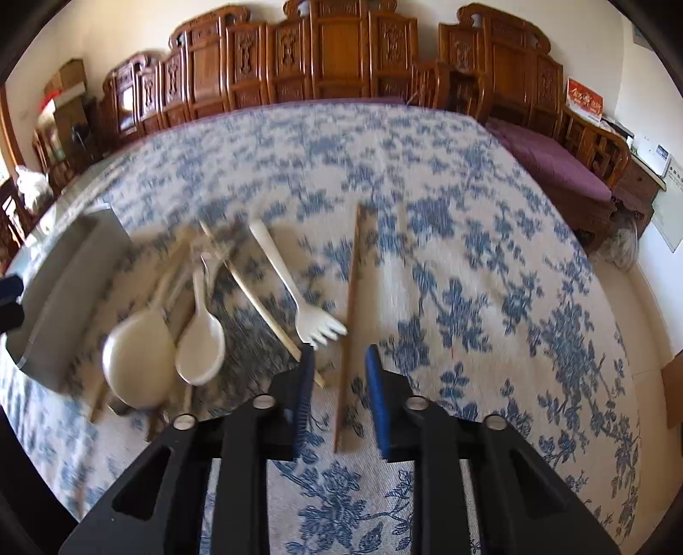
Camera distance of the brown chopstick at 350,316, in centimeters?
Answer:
17.3 cm
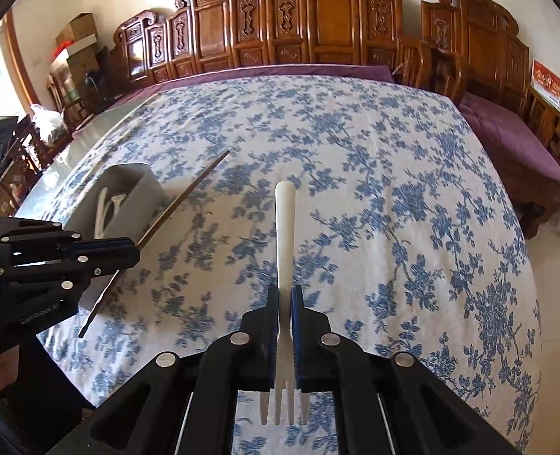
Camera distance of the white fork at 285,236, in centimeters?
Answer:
14.5 cm
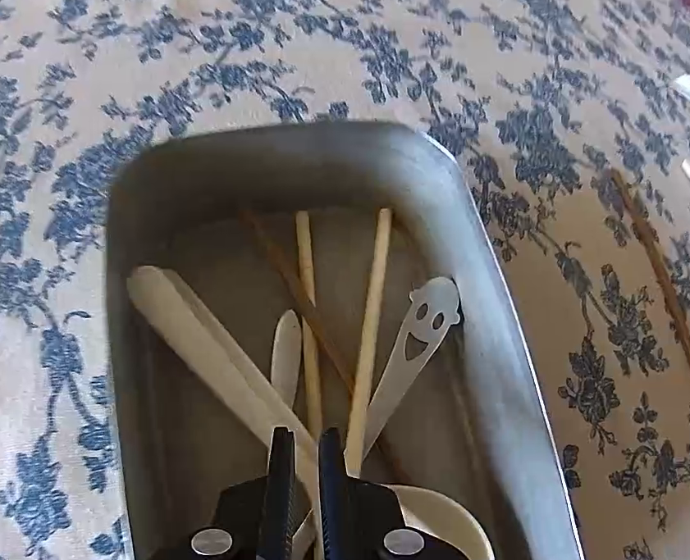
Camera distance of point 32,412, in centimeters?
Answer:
16.3 cm
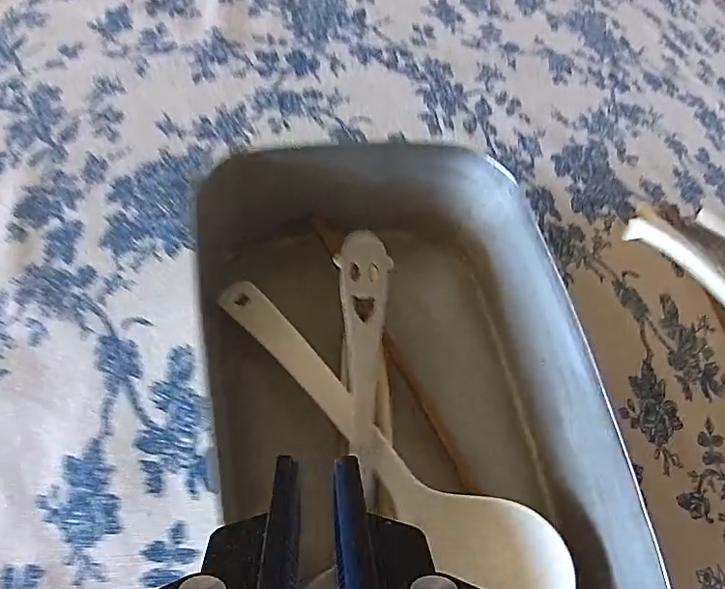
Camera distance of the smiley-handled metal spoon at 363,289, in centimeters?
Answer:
22.2 cm
